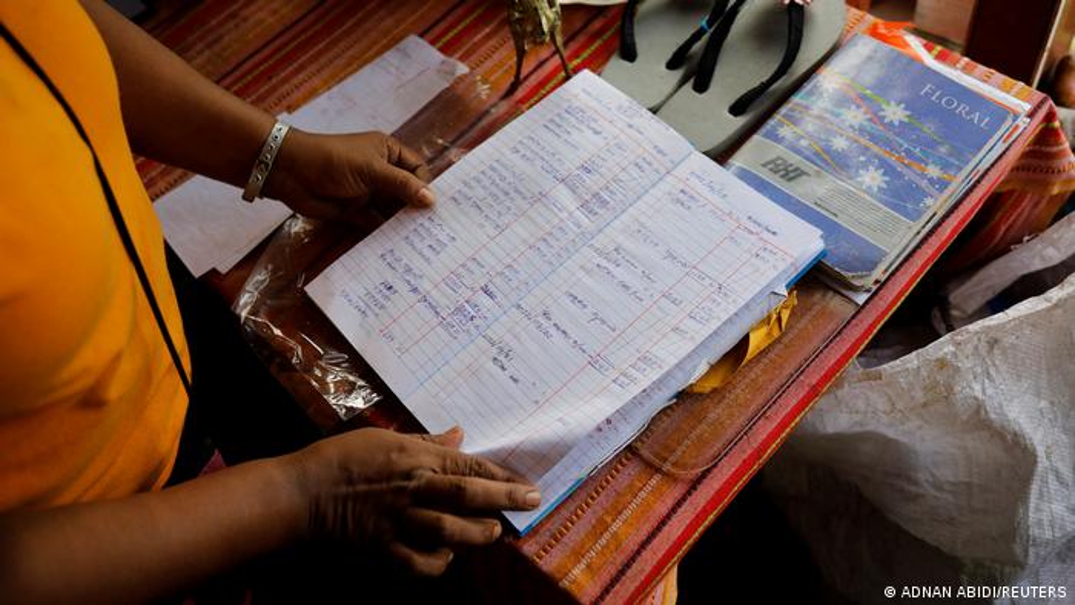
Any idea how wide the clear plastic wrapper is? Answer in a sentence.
From the image, the width of the clear plastic wrapper is estimated at 145 millimeters.
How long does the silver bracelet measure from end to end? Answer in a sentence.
The physical length of the silver bracelet comes to roughly 63 millimeters.
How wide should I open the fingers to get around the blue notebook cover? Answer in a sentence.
The breadth of the blue notebook cover is about 174 millimeters.
